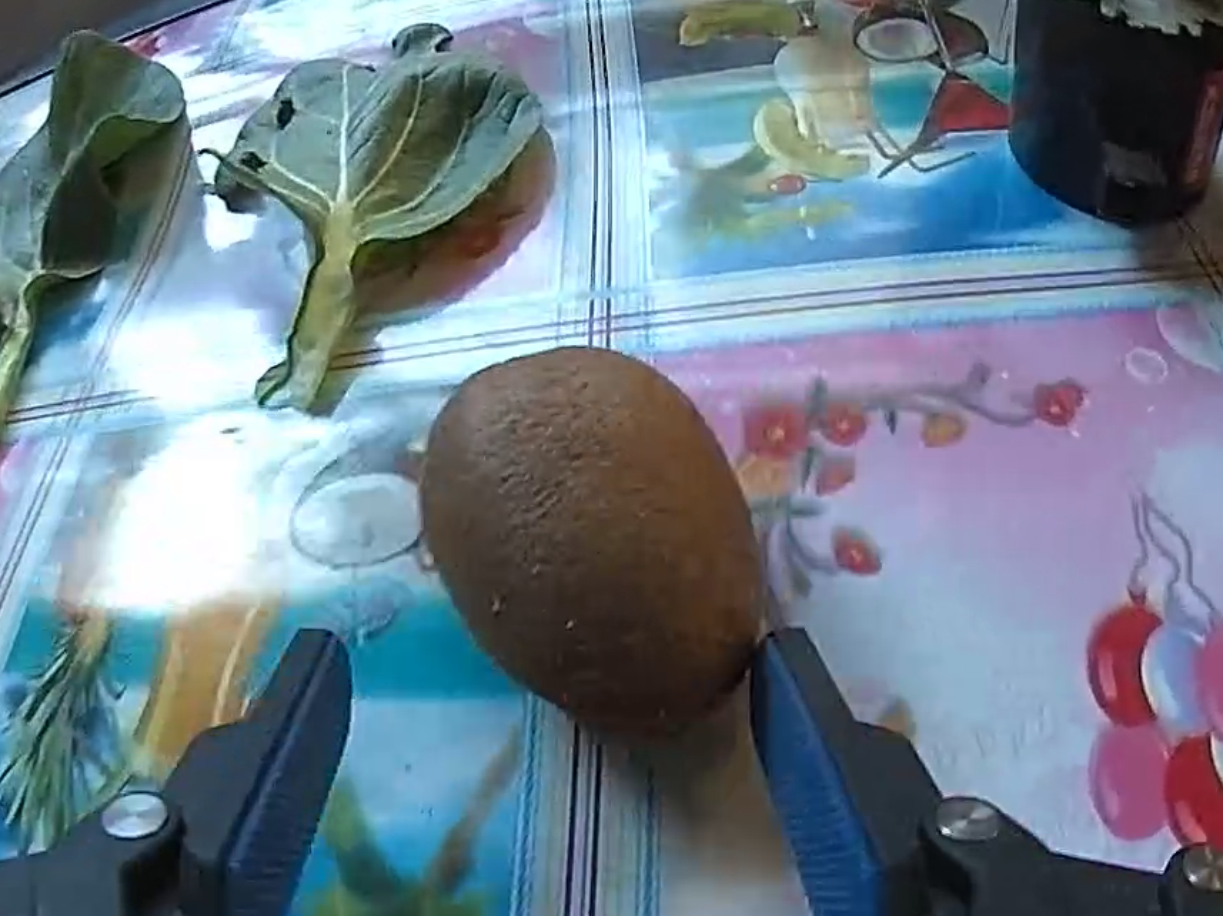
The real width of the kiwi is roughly 4.2 cm.
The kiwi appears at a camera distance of 11.1 cm.
